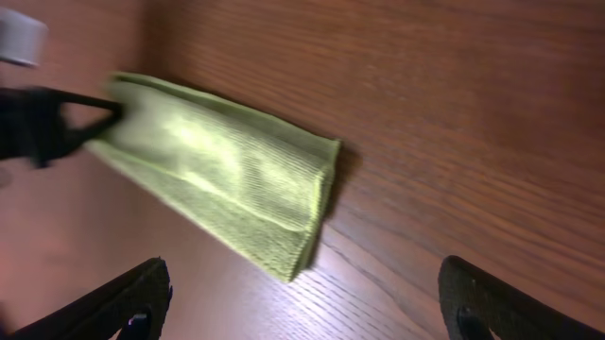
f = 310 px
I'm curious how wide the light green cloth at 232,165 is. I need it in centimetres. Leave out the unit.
11.6
